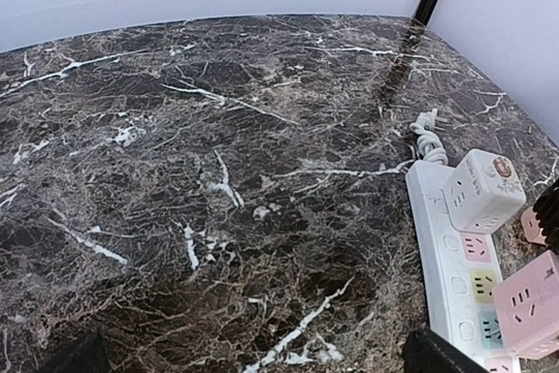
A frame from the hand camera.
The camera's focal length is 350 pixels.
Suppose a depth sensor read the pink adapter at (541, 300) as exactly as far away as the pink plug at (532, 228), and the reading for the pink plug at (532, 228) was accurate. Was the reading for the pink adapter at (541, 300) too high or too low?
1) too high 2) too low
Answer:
1) too high
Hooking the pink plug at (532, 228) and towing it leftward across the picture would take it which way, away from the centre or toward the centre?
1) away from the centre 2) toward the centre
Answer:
2) toward the centre
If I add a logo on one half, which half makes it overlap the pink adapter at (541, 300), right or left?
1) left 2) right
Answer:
2) right
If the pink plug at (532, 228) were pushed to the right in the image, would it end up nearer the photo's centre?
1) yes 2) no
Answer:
2) no
